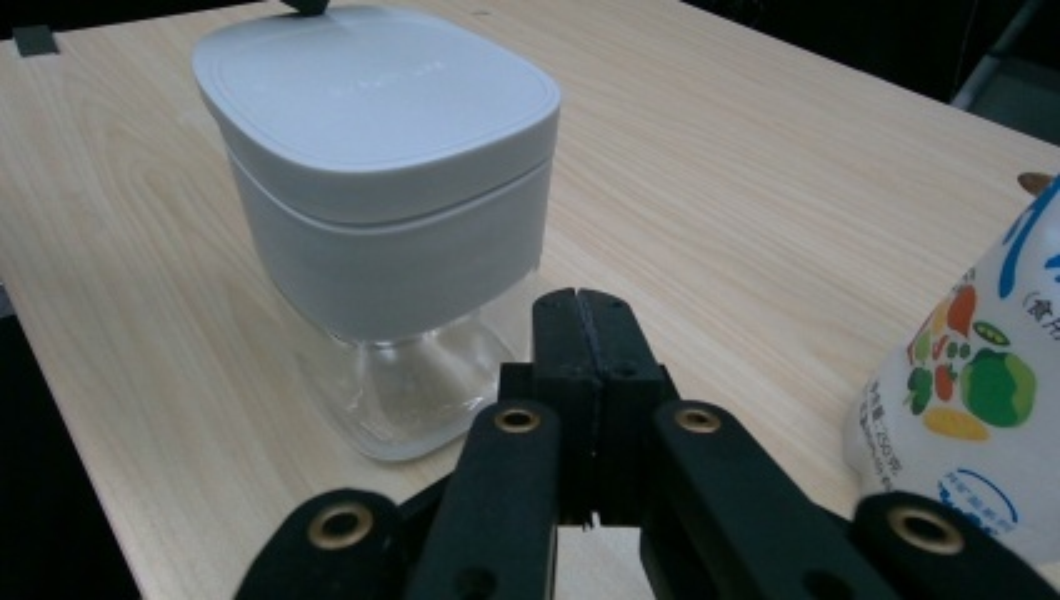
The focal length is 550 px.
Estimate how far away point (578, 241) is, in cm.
27.6
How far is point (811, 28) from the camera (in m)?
1.662
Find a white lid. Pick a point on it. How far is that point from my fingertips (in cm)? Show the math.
Where the fingertips would meet: at (572, 331), depth ≈ 11.2 cm
White lid: at (383, 116), depth ≈ 12.0 cm
Forward = object depth - fingertip depth = 12.0 - 11.2 = 0.8 cm
Right of the fingertips ≈ -4.1 cm
Down from the fingertips ≈ -4.7 cm
Distance = √(forward² + right² + down²) = √(0.8² + (-4.1)² + (-4.7)²) = 6.3 cm
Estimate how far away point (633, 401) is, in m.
0.077
